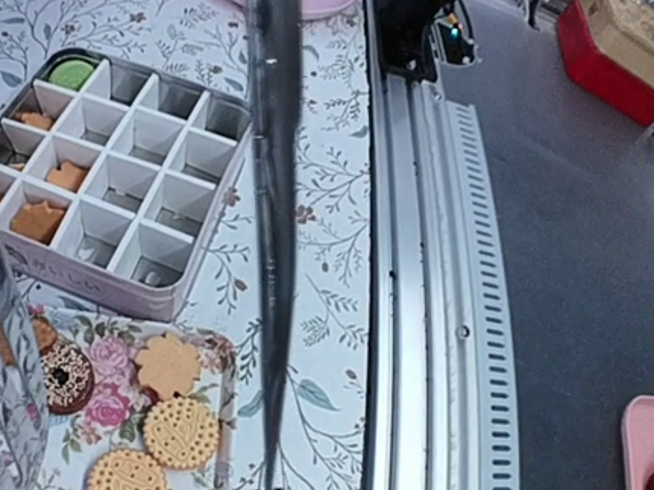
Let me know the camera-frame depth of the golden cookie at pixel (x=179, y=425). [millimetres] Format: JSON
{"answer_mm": 308}
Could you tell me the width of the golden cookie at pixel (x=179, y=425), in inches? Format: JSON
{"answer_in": 1.8}
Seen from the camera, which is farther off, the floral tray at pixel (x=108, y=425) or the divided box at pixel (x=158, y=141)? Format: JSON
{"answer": "divided box"}
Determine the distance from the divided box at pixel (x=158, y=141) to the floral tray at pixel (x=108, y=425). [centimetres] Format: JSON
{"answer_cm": 21.3}
